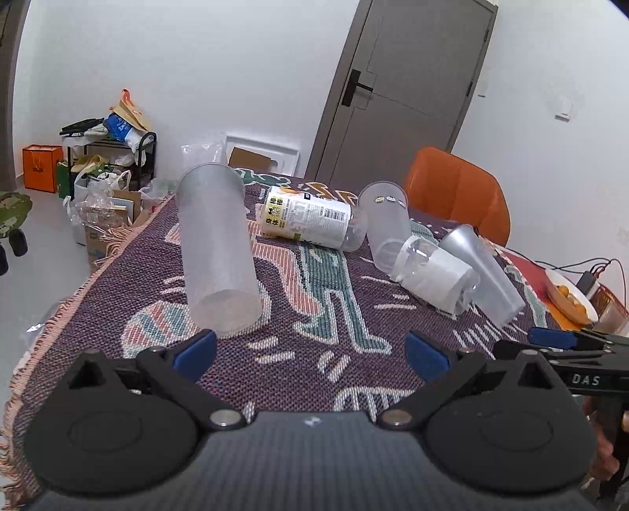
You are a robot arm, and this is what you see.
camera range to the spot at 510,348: 0.177m
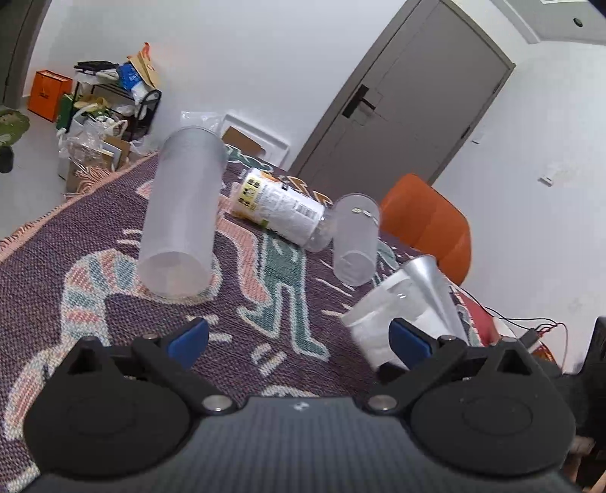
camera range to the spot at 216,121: 1.464m
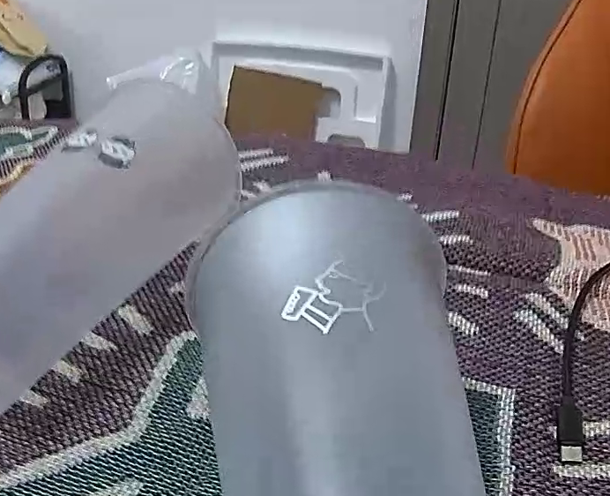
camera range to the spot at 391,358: 0.152m
